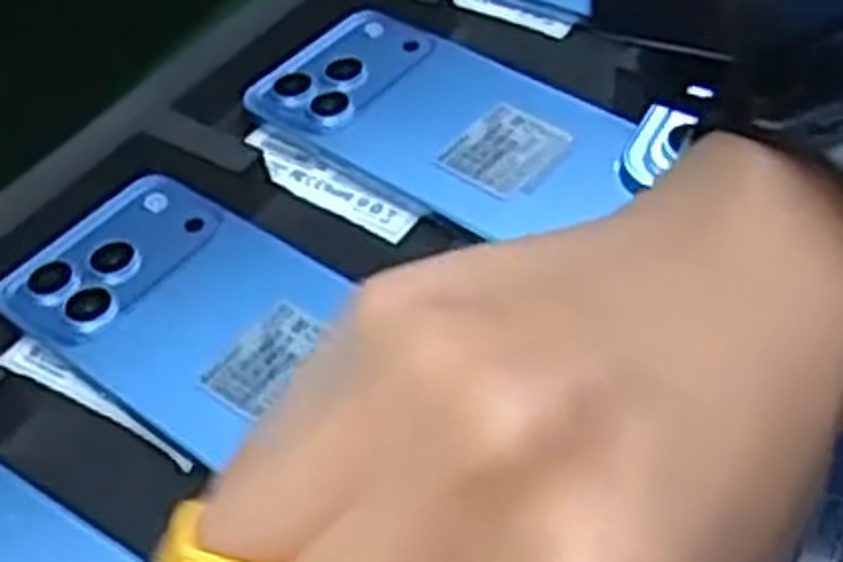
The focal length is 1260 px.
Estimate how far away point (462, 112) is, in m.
0.468
